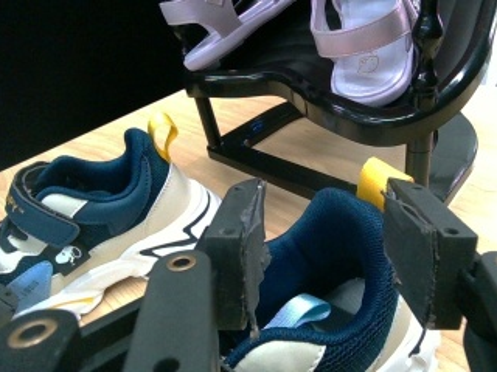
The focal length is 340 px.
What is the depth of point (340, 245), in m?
0.159
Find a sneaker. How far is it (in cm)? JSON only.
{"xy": [103, 214], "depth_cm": 22.1}
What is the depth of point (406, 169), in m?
0.232
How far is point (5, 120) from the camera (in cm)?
80.2
